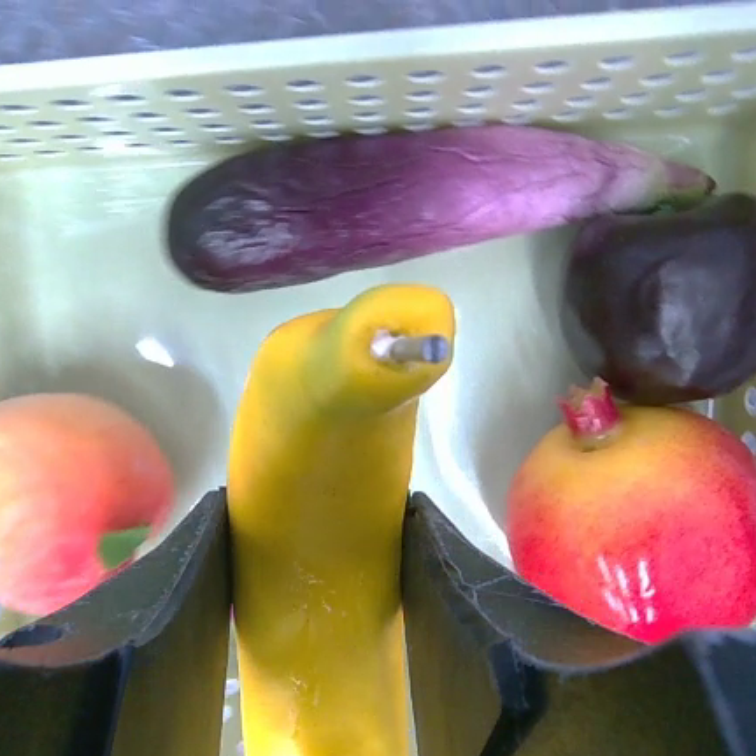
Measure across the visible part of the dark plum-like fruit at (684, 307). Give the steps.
Actual size ≈ 5.3 cm
Endpoints: (667, 210), (701, 398)
Size in pixels = √((701 - 667)² + (398 - 210)²) = 191 px
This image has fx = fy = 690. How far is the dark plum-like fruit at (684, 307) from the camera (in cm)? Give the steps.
Depth = focal length × actual size / size in pixels = 690 × 5.3 / 191 = 19.1 cm
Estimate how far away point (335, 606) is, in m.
0.124
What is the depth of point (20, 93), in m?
0.161
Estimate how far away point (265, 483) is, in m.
0.119
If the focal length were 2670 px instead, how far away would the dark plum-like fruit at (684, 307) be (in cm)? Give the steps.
Depth = focal length × actual size / size in pixels = 2670 × 5.3 / 191 = 74.1 cm
